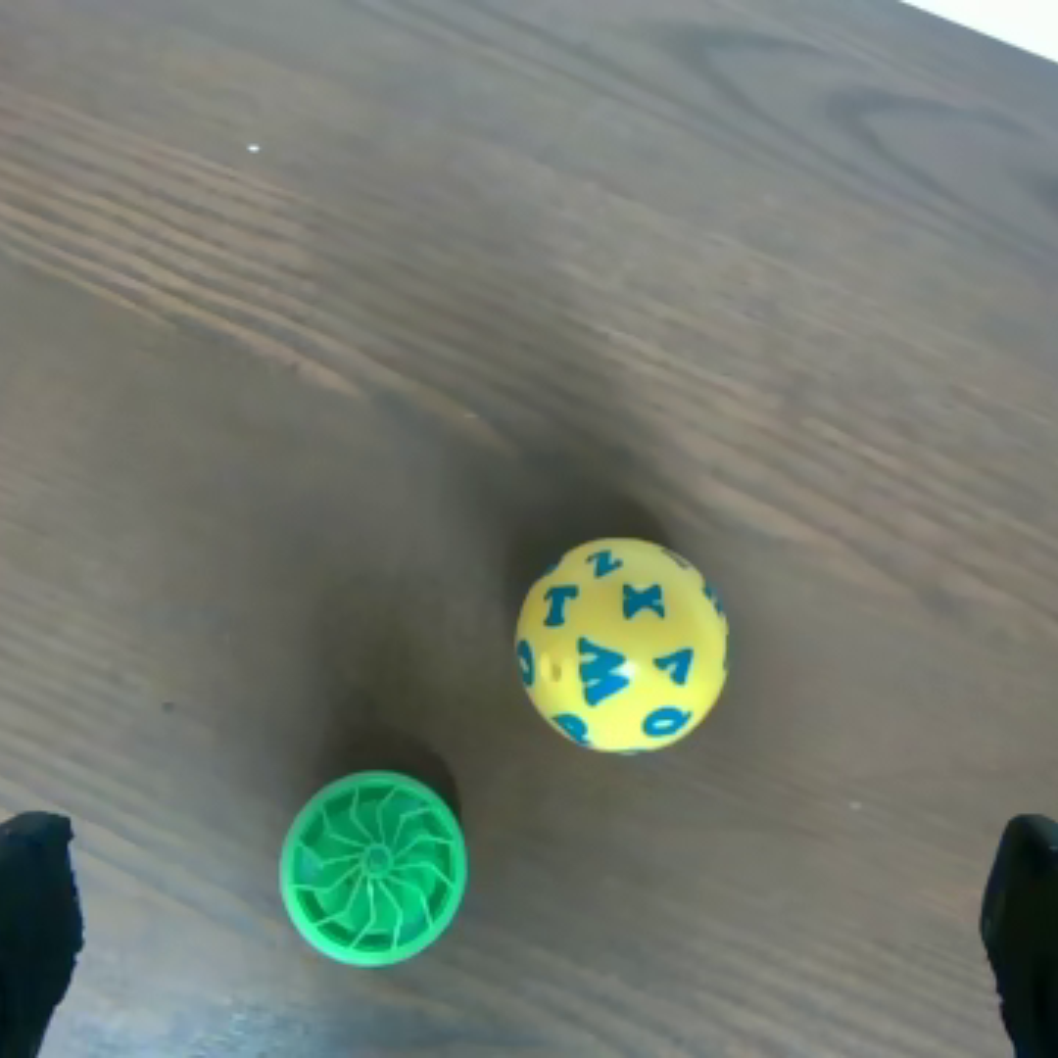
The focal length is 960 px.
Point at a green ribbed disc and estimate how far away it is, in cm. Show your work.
Pixel: (371, 865)
Endpoints: (373, 771), (373, 965)
Size in pixels = 965 - 771 = 194 px
Actual size ~ 5.1 cm
Depth = focal length * actual size / size in pixels = 960 * 5.1 / 194 = 25.2 cm
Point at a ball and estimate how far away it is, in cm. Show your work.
Pixel: (621, 648)
Endpoints: (515, 645), (727, 645)
Size in pixels = 727 - 515 = 212 px
Actual size ~ 6.1 cm
Depth = focal length * actual size / size in pixels = 960 * 6.1 / 212 = 27.6 cm
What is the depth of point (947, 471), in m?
0.387
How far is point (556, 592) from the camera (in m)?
0.277
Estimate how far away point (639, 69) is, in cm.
45.1
